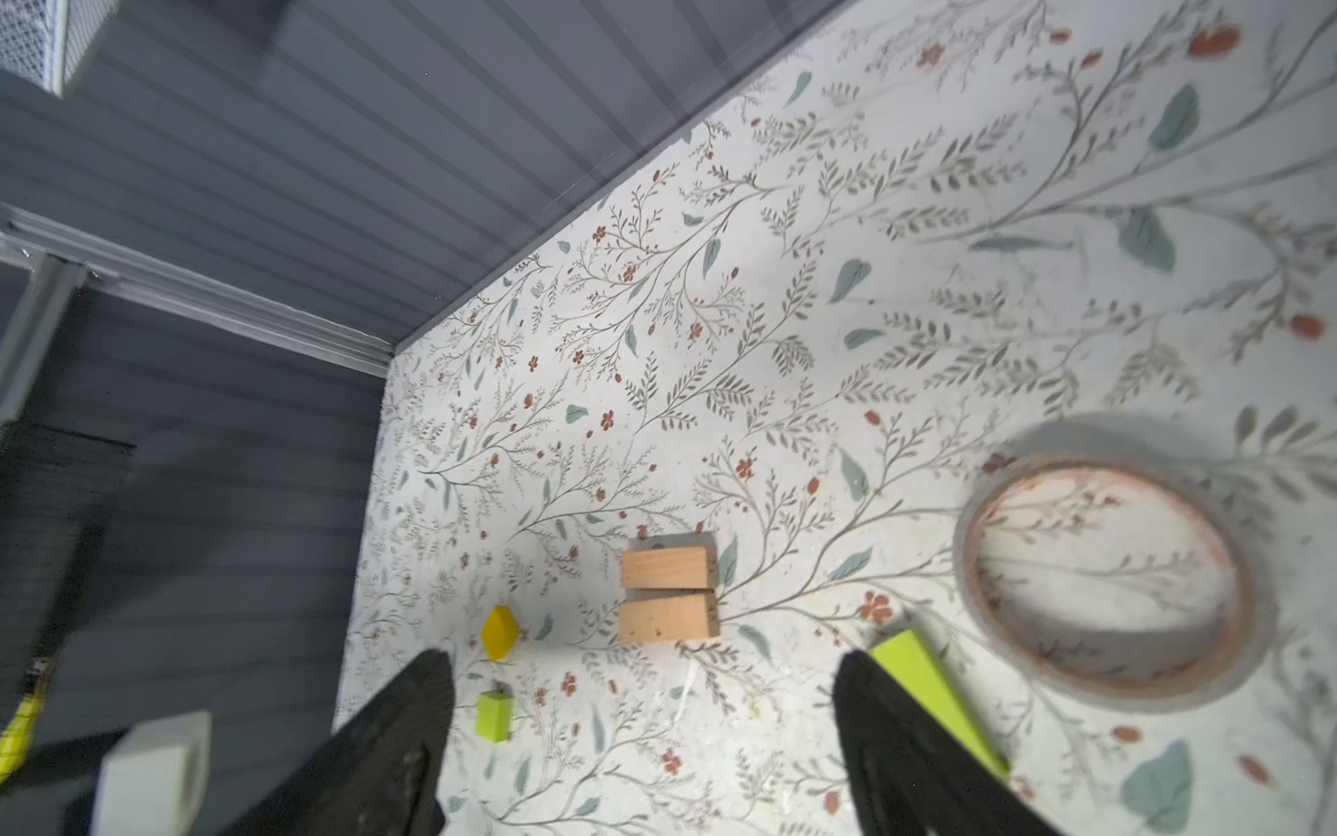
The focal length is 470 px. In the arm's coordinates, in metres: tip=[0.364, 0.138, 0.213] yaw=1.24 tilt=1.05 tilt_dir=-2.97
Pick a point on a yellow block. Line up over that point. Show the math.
Yellow block: at (902, 654)
Where the gripper would land: (886, 639)
Offset right in the image ≈ 0.006 m
Offset up in the image ≈ -0.005 m
Image right, in the arm's axes = (cos(yaw), sin(yaw)) = (cos(1.24), sin(1.24)) = (0.325, 0.946)
Image up, in the arm's axes = (-sin(yaw), cos(yaw)) = (-0.946, 0.325)
Move = offset right · image right + offset up · image up = 0.006 · (0.325, 0.946) + (-0.005) · (-0.946, 0.325) = (0.007, 0.004) m
Goal = tip + move = (0.364, 0.138) + (0.007, 0.004) = (0.371, 0.142) m
Length of the move = √(0.007² + 0.004²) = 0.008 m
Already lined up (within 0.02 m)? 0.008 < 0.02, so yes
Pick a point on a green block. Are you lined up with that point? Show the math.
Green block: at (494, 703)
Where the gripper would land: (886, 639)
Offset right in the image ≈ -0.326 m
Offset up in the image ≈ -0.053 m
Image right, in the arm's axes = (cos(yaw), sin(yaw)) = (cos(1.24), sin(1.24)) = (0.325, 0.946)
Image up, in the arm's axes = (-sin(yaw), cos(yaw)) = (-0.946, 0.325)
Move = offset right · image right + offset up · image up = -0.326 · (0.325, 0.946) + (-0.053) · (-0.946, 0.325) = (-0.056, -0.326) m
Goal = tip + move = (0.364, 0.138) + (-0.056, -0.326) = (0.308, -0.188) m
Length of the move = √((-0.056)² + (-0.326)²) = 0.331 m
Lined up (within 0.02 m)? 0.331 ≥ 0.02, so no
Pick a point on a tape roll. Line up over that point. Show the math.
Tape roll: at (1116, 587)
Where the gripper would land: (886, 639)
Offset right in the image ≈ 0.088 m
Offset up in the image ≈ 0.020 m
Image right, in the arm's axes = (cos(yaw), sin(yaw)) = (cos(1.24), sin(1.24)) = (0.325, 0.946)
Image up, in the arm's axes = (-sin(yaw), cos(yaw)) = (-0.946, 0.325)
Move = offset right · image right + offset up · image up = 0.088 · (0.325, 0.946) + 0.020 · (-0.946, 0.325) = (0.010, 0.090) m
Goal = tip + move = (0.364, 0.138) + (0.010, 0.090) = (0.374, 0.228) m
Length of the move = √(0.010² + 0.090²) = 0.091 m
Already lined up (within 0.02 m)? 0.091 ≥ 0.02, so no
